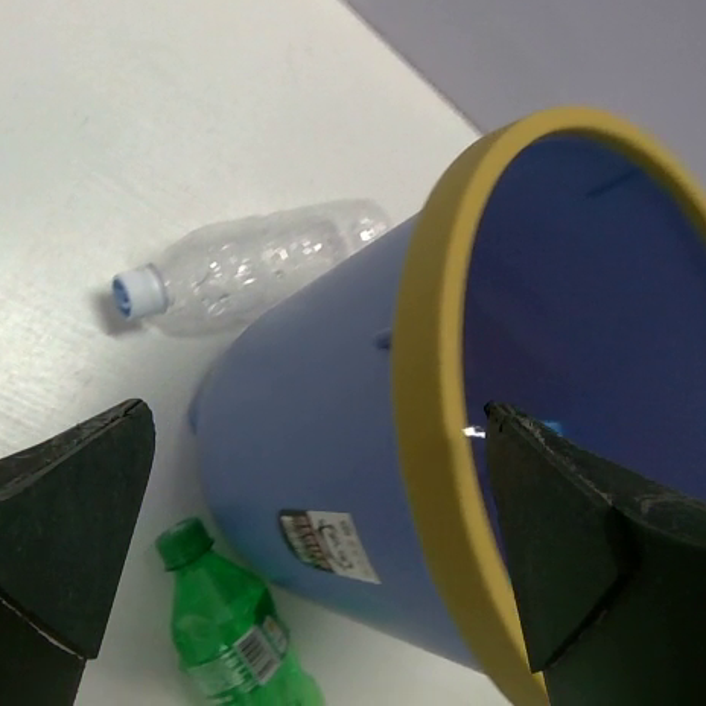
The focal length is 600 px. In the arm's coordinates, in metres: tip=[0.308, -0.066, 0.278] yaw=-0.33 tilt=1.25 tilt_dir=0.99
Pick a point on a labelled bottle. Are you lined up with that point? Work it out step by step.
Labelled bottle: pixel (230, 633)
Where the gripper would land if it went straight down: (66, 475)
Offset right in the image ≈ 0.085 m
Offset up in the image ≈ -0.087 m
Image right, in the arm's axes = (cos(yaw), sin(yaw)) = (cos(-0.33), sin(-0.33)) = (0.946, -0.324)
Image up, in the arm's axes = (-sin(yaw), cos(yaw)) = (0.324, 0.946)
Move = offset right × image right + offset up × image up = 0.085 × (0.946, -0.324) + (-0.087) × (0.324, 0.946) = (0.052, -0.110) m
Goal = tip + move = (0.308, -0.066) + (0.052, -0.110) = (0.360, -0.176) m
Distance to move = √(0.052² + (-0.110)²) = 0.122 m
Lined up (within 0.02 m)? 0.122 ≥ 0.02, so no
